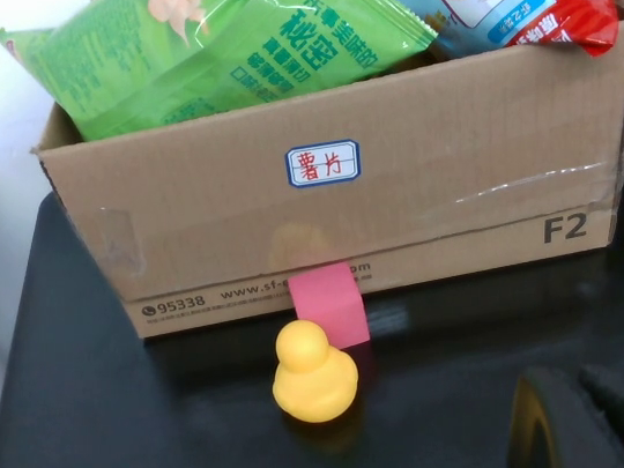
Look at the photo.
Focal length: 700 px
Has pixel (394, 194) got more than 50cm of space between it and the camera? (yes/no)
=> no
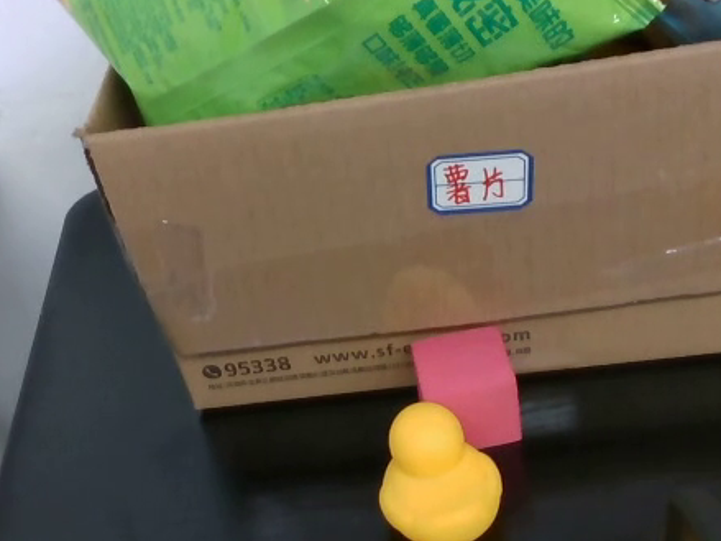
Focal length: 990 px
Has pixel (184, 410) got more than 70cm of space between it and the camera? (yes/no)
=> no
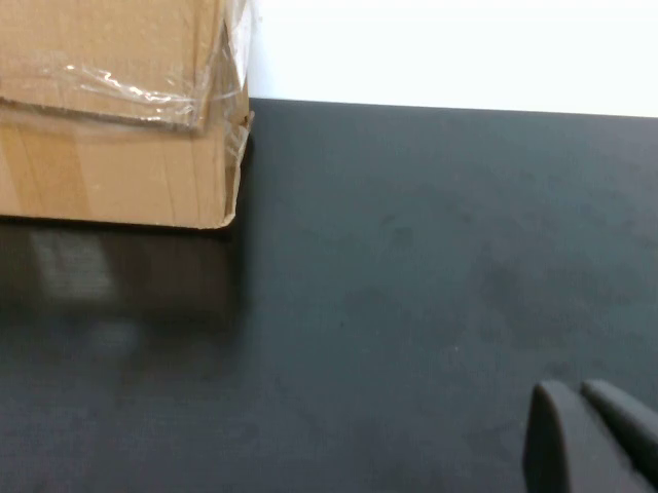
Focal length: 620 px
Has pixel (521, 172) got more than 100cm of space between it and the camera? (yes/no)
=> no
